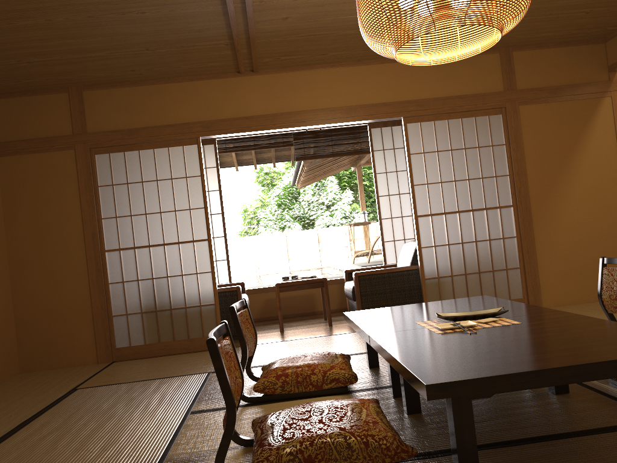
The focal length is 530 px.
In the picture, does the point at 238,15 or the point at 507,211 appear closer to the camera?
the point at 238,15

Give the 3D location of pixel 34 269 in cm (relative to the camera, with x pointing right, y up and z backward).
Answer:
(-244, -25, -477)

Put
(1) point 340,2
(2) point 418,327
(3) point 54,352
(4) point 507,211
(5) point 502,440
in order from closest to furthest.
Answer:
1. (5) point 502,440
2. (2) point 418,327
3. (1) point 340,2
4. (3) point 54,352
5. (4) point 507,211

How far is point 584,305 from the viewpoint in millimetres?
4976

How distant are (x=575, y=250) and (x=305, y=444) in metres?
4.17

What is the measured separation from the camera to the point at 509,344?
2.07 metres

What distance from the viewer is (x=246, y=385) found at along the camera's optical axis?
3.37m

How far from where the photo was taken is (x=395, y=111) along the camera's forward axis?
4.98 m

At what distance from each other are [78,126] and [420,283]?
354 cm

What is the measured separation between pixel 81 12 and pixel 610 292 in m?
3.84

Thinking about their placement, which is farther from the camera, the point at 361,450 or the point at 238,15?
the point at 238,15

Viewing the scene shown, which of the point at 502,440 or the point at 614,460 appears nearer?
the point at 614,460

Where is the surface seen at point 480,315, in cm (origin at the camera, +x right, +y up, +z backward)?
(87, -37, -270)

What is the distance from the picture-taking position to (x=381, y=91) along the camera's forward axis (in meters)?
4.99

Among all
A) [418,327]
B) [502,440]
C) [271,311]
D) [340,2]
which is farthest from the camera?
[271,311]

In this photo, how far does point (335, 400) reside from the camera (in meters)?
2.26

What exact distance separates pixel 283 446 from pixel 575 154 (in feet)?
14.6

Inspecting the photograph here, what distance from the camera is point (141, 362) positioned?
4639 mm

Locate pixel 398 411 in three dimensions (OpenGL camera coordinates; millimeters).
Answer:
(427, -801, -2530)

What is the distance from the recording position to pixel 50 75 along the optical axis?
449 centimetres

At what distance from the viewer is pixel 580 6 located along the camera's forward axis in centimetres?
430

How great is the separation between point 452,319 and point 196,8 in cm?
261

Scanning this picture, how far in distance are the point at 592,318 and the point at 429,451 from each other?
1011mm
